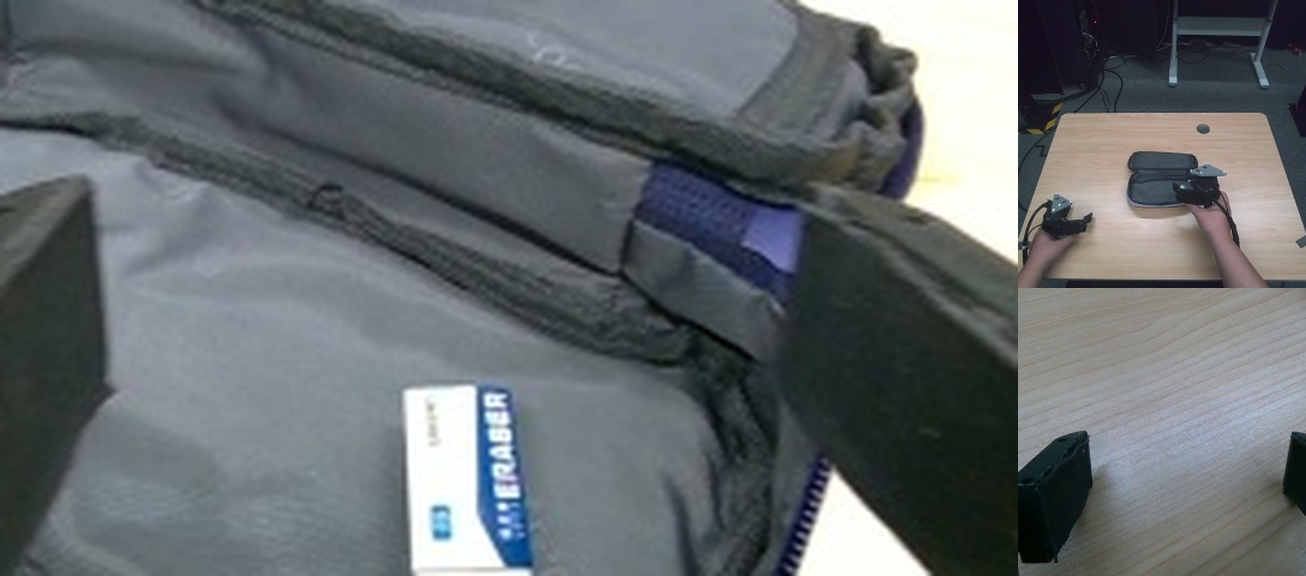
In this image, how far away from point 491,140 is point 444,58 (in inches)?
0.66

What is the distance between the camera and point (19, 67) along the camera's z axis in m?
0.202

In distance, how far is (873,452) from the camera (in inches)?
3.55

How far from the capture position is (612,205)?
163 mm

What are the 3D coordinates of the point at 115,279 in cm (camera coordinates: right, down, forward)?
(-7.9, -0.1, 18.1)

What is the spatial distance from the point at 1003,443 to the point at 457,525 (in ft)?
0.308

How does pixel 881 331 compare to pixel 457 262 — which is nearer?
pixel 881 331

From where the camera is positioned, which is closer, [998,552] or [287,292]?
[998,552]

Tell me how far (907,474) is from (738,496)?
83 millimetres

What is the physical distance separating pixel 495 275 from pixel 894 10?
13.2cm

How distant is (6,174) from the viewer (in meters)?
0.189

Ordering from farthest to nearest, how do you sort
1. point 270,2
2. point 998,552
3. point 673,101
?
1. point 270,2
2. point 673,101
3. point 998,552

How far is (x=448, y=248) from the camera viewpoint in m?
0.185

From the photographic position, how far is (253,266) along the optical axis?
0.601 feet

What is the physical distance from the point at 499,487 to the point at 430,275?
0.046 metres

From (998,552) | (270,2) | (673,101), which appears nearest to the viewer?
(998,552)

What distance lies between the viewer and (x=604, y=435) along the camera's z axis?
0.577 ft

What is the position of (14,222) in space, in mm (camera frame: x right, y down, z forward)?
(-46, -6, 81)

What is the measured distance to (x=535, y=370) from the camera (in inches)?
7.14

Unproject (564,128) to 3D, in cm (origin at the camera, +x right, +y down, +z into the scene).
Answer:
(0.9, -2.7, 15.8)

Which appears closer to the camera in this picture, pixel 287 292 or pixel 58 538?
pixel 58 538

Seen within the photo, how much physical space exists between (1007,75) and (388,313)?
0.157 meters

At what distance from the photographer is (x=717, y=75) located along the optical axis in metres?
0.172
